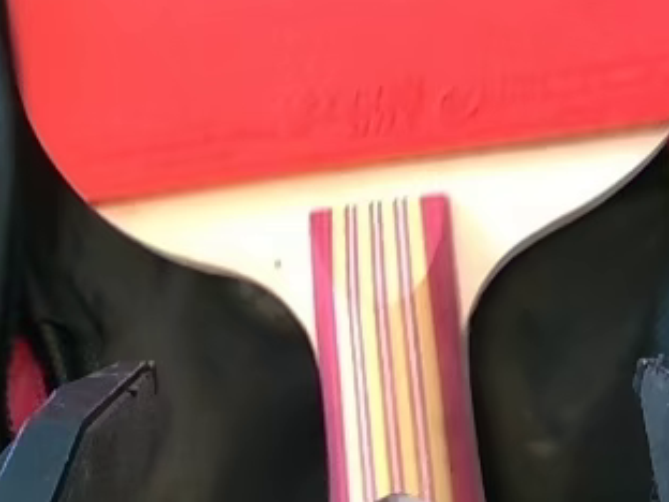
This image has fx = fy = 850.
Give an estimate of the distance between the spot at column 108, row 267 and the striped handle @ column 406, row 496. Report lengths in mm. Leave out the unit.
79
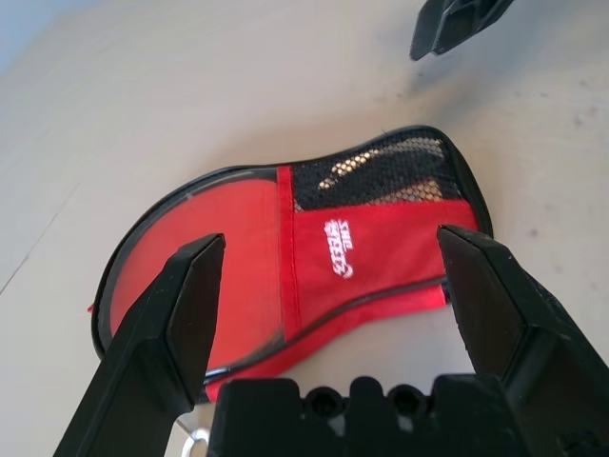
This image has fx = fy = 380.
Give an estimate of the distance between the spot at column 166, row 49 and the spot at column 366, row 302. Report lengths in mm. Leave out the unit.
511
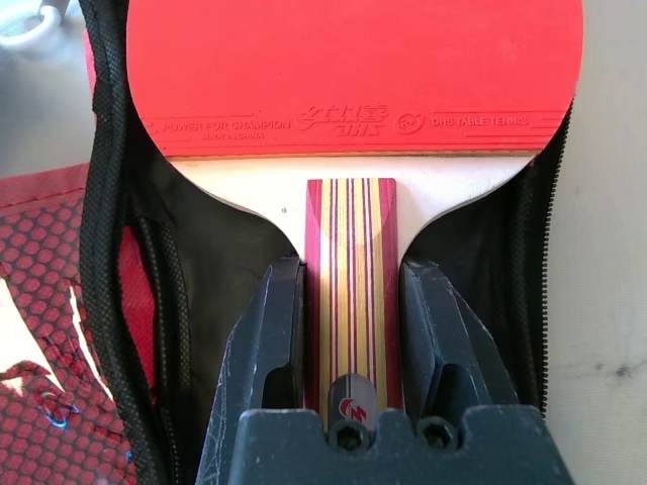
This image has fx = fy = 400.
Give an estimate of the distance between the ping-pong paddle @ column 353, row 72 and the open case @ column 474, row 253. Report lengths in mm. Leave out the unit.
73
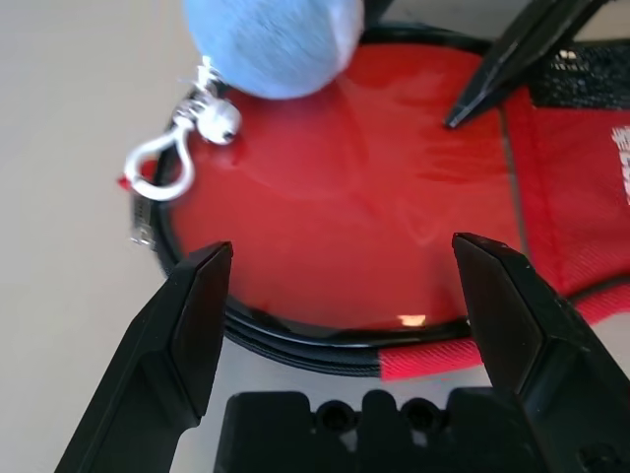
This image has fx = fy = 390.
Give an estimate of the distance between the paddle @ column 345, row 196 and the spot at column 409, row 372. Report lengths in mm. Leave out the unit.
73
